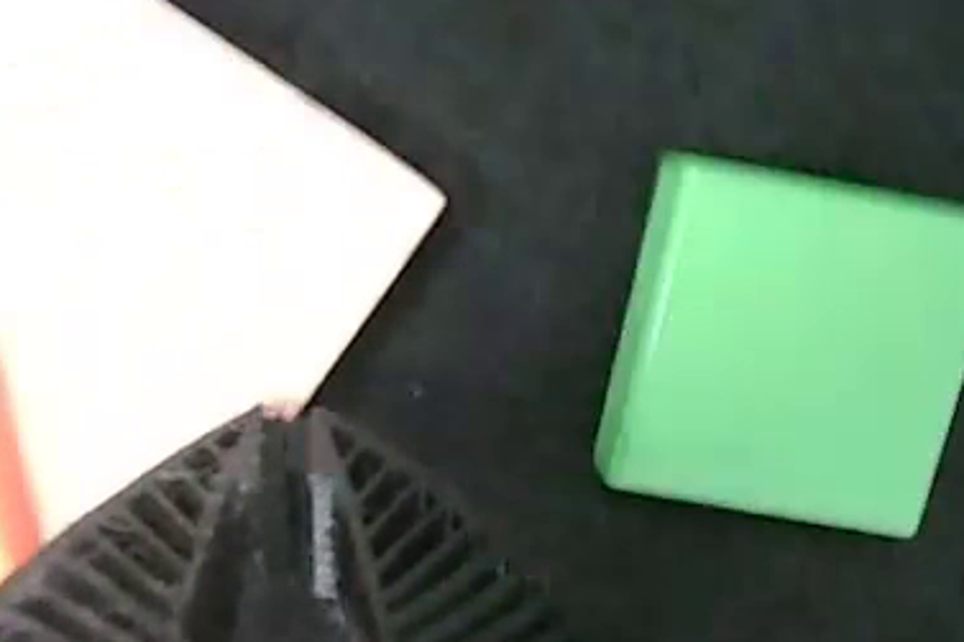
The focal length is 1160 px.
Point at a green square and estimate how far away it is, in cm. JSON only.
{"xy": [801, 344], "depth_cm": 12.5}
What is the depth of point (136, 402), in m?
0.129
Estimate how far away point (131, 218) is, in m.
0.125
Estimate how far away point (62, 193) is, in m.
0.124
